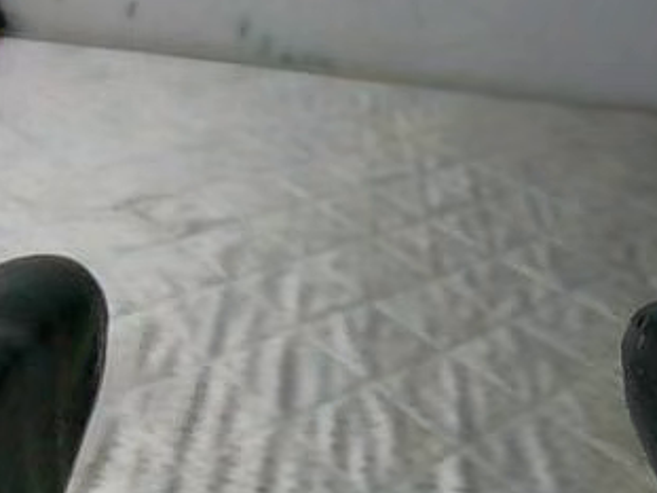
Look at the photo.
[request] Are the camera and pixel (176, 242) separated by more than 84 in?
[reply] No.
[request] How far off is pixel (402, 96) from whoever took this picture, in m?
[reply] About 1.346 m.
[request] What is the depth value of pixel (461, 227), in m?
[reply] About 0.984 m.
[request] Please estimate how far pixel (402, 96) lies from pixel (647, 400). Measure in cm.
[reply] About 127.3 cm.
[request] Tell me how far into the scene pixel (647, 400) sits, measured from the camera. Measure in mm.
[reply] About 101 mm.
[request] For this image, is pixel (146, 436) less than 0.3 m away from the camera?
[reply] No.
